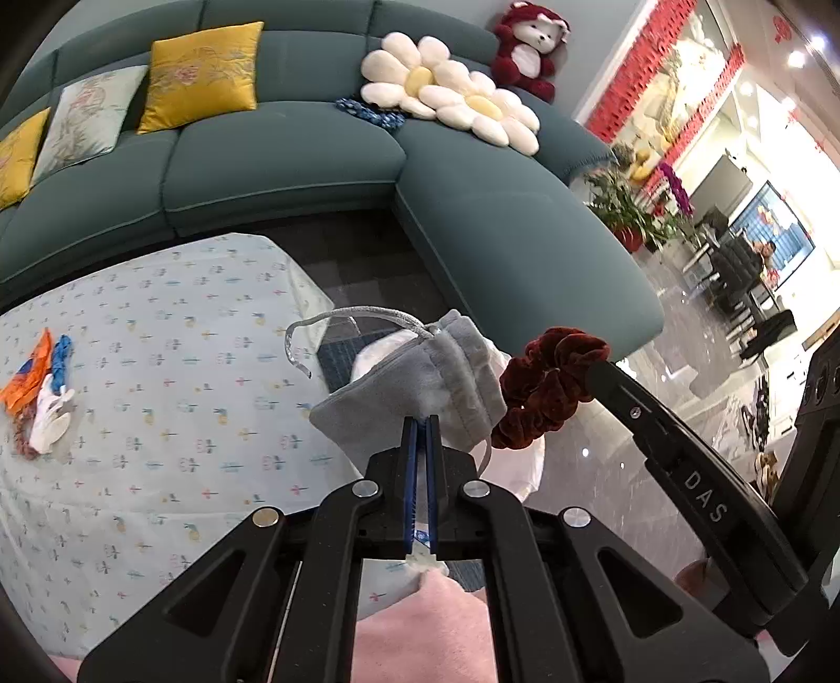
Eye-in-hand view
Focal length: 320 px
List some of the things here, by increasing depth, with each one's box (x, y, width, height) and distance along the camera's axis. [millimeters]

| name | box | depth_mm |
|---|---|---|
| blue cloth | [335, 98, 70, 33] | 909 |
| white flower cushion | [361, 33, 178, 123] | 1025 |
| potted plant | [585, 164, 107, 89] | 1428 |

